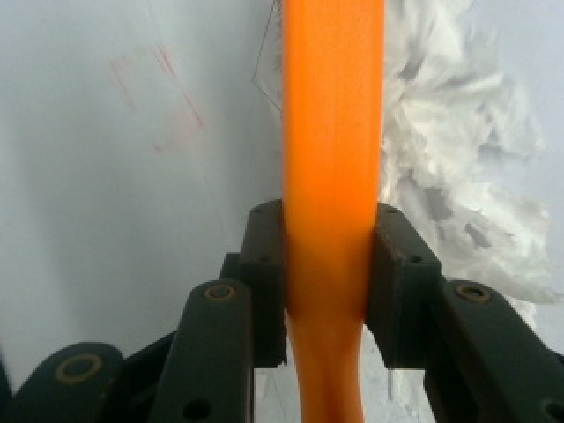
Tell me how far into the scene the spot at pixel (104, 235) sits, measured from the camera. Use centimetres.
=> Somewhere near 16.8 centimetres.
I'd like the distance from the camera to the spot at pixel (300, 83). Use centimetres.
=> Roughly 8.3 centimetres from the viewpoint.
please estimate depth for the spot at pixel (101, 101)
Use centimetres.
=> 16.9 centimetres or so.
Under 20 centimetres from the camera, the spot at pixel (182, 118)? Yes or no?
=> Yes
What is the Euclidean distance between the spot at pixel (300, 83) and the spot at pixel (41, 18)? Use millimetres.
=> Best guess: 152 millimetres.
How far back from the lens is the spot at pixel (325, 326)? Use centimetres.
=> 9.3 centimetres, roughly.
